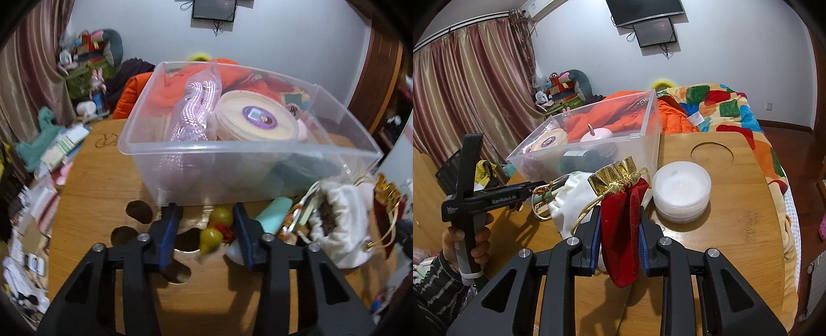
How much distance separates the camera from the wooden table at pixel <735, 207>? 0.137 m.
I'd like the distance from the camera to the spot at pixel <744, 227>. 0.117 m.
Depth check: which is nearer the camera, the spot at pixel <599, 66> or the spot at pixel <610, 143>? The spot at pixel <610, 143>.
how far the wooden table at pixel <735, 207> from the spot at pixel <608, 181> 0.143 m.
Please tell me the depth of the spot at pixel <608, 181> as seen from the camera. 0.120 m.
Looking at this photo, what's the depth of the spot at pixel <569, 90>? 1.732 m.
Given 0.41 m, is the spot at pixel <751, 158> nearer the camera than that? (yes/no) Yes.
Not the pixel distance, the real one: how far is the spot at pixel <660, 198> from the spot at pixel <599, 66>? 1.957 m.
